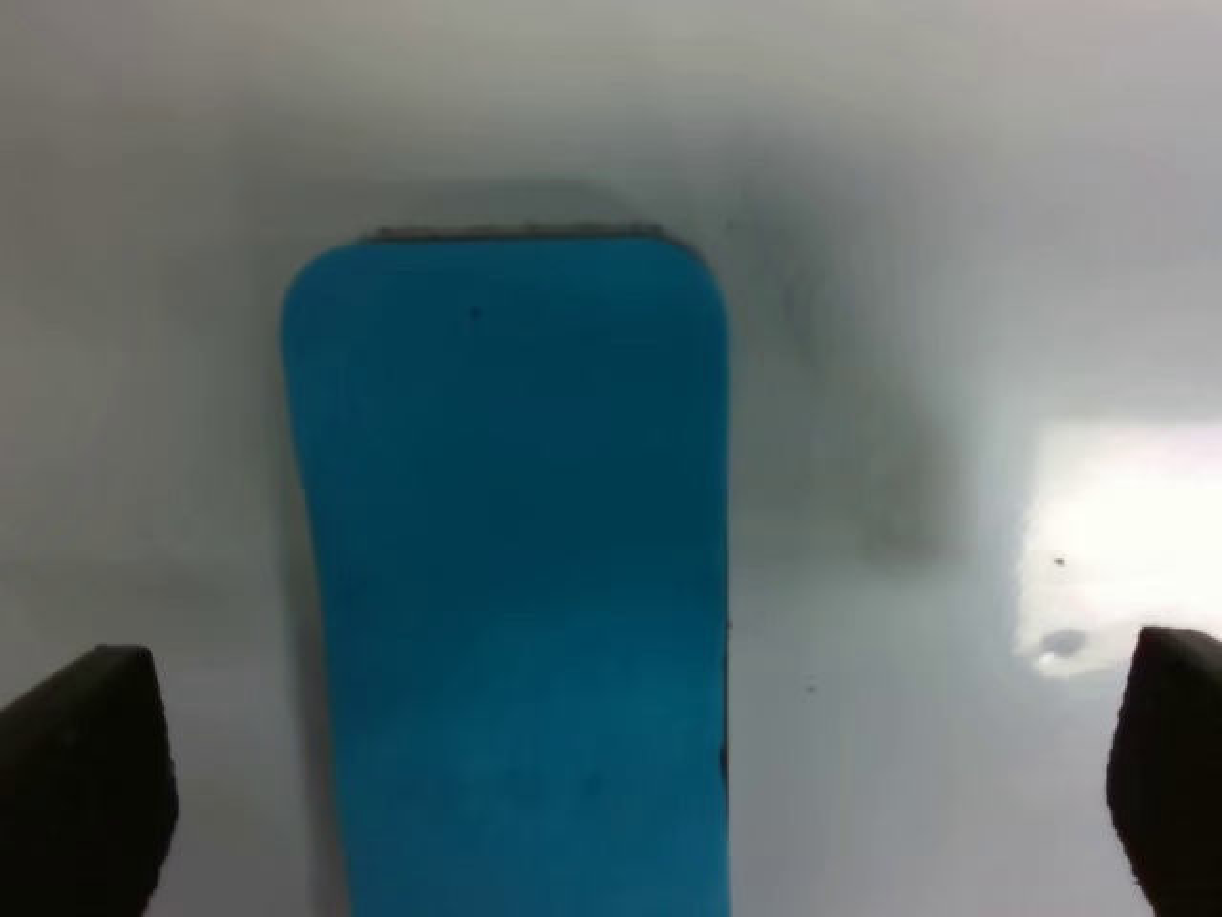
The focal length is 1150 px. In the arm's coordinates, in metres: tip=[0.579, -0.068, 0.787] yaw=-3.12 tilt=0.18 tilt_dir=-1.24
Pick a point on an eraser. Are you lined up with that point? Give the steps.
Eraser: pixel (518, 575)
Spot straight below the gripper: (654, 672)
Offset right in the image ≈ -0.017 m
Offset up in the image ≈ 0.013 m
Image right, in the arm's axes = (cos(yaw), sin(yaw)) = (cos(-3.12), sin(-3.12)) = (-1.000, -0.022)
Image up, in the arm's axes = (-sin(yaw), cos(yaw)) = (0.022, -1.000)
Move = offset right · image right + offset up · image up = -0.017 · (-1.000, -0.022) + 0.013 · (0.022, -1.000) = (0.017, -0.013) m
Target = tip + move = (0.579, -0.068) + (0.017, -0.013) = (0.596, -0.081) m
Distance to move = √(0.017² + (-0.013)²) = 0.021 m
Lined up (within 0.02 m)? 0.021 ≥ 0.02, so no
